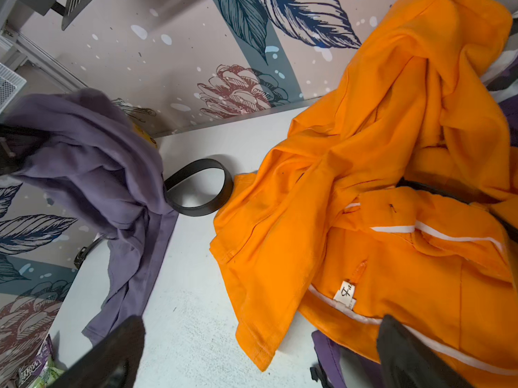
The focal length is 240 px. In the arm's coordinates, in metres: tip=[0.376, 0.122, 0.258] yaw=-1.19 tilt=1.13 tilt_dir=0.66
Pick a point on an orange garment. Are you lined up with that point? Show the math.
Orange garment: pixel (316, 216)
Spot straight below the gripper: (358, 349)
Offset right in the picture ≈ -0.016 m
Offset up in the picture ≈ 0.128 m
Picture right, in the arm's axes = (cos(yaw), sin(yaw)) = (cos(-1.19), sin(-1.19)) = (0.372, -0.928)
Picture up, in the arm's axes = (-sin(yaw), cos(yaw)) = (0.928, 0.372)
Move = offset right · picture right + offset up · picture up = -0.016 · (0.372, -0.928) + 0.128 · (0.928, 0.372) = (0.113, 0.062) m
Goal = tip + move = (0.376, 0.122) + (0.113, 0.062) = (0.489, 0.184) m
Length of the move = √(0.113² + 0.062²) = 0.129 m
Lined up (within 0.02 m)? 0.129 ≥ 0.02, so no
